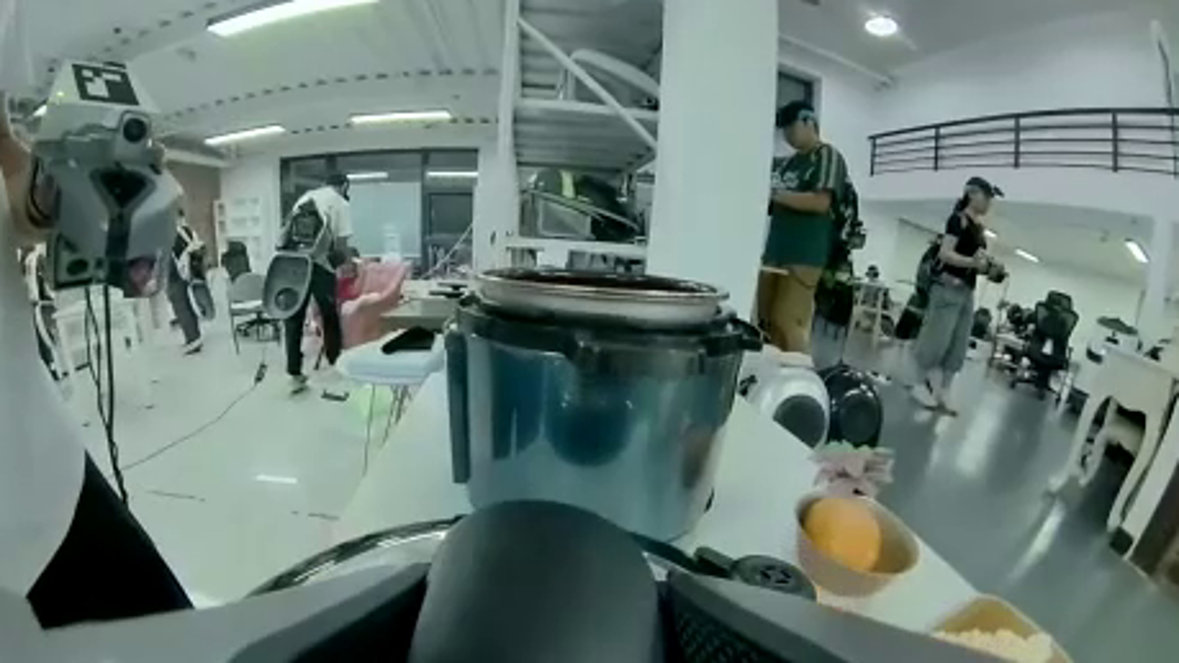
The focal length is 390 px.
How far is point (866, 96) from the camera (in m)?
4.643
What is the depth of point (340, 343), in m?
2.821
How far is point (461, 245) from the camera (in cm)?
569.6
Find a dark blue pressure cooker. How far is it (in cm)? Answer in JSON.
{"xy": [592, 399], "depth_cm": 24.4}
